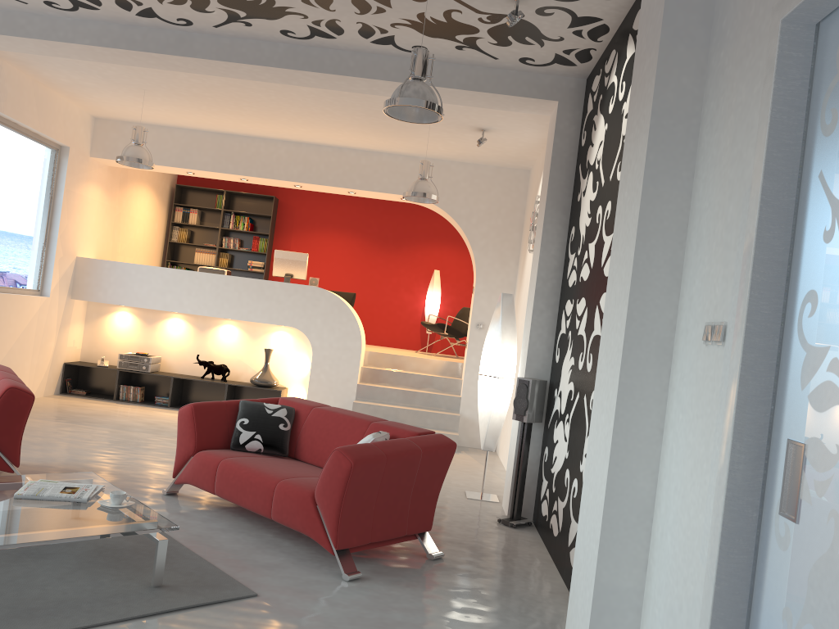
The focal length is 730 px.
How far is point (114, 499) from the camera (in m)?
3.688
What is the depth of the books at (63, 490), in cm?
379.7
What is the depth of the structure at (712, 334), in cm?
248.1
